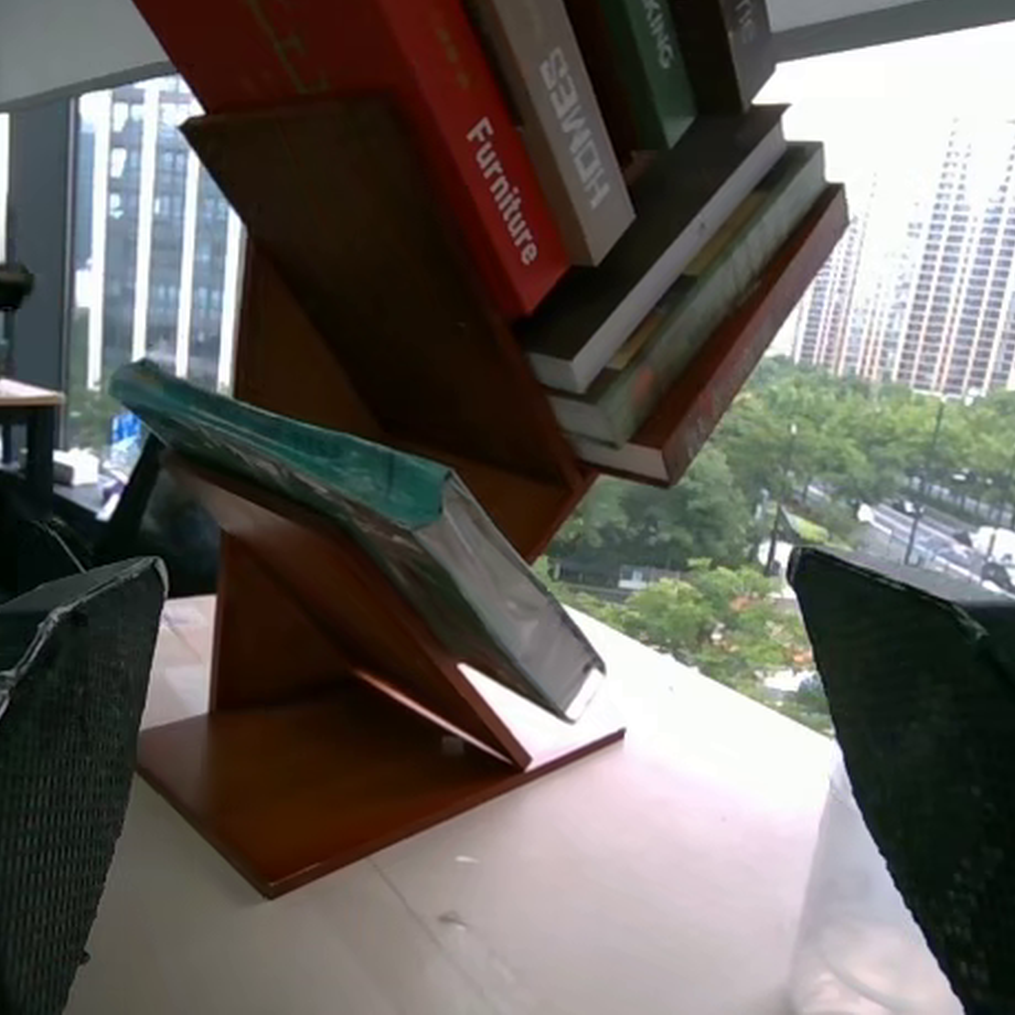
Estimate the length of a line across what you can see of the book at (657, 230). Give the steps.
Real size ≈ 14.9 cm
Endpoints: (537, 374), (760, 107)
Size in the image = √((760 - 537)² + (374 - 107)²) = 348 px
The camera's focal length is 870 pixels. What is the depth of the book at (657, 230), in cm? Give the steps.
Depth = focal length · real size / size in the image = 870 · 14.9 / 348 = 37.2 cm
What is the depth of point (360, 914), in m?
0.414
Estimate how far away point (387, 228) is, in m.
0.337
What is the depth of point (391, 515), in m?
0.275
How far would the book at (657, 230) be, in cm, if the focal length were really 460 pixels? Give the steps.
Depth = focal length · real size / size in the image = 460 · 14.9 / 348 = 19.7 cm
